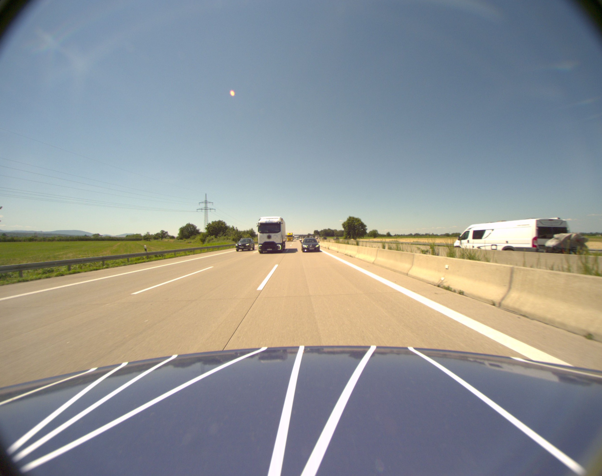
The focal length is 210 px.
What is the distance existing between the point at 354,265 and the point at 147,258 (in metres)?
20.4

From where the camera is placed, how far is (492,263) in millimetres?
6662

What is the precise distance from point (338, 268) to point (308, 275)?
2.28 m

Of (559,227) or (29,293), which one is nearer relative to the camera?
(29,293)

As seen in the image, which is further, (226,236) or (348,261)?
(226,236)

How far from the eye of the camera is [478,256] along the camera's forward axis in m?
7.15

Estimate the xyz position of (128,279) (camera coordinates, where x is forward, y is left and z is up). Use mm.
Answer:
(9626, 7925, -1784)

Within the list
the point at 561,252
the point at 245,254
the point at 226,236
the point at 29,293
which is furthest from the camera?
the point at 226,236

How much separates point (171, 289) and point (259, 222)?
15.3 meters

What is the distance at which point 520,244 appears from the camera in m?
12.2

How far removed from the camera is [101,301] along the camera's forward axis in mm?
6166

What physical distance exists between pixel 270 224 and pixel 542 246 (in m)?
19.3

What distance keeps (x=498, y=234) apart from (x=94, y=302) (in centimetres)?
2029

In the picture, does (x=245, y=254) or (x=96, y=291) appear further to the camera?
(x=245, y=254)

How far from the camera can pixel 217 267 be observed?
12.7 m

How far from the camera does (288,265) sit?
12.6 metres

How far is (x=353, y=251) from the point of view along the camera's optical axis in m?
15.8

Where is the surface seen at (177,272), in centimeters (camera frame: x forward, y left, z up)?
(1115, 660, -171)

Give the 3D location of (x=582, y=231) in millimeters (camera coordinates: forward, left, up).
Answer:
(9570, -12710, 388)

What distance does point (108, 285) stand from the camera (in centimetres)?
851

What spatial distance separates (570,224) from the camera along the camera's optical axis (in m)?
10.0

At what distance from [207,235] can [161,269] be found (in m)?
69.9

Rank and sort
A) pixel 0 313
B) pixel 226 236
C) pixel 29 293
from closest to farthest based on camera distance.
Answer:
pixel 0 313 < pixel 29 293 < pixel 226 236
